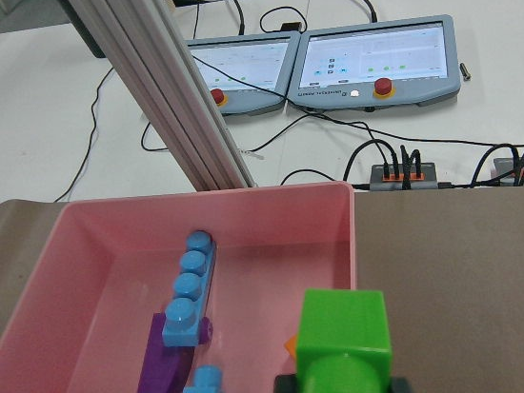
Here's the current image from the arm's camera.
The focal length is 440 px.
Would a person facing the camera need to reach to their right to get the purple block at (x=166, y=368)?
Yes.
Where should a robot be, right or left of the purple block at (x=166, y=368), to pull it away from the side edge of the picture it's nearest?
Right.
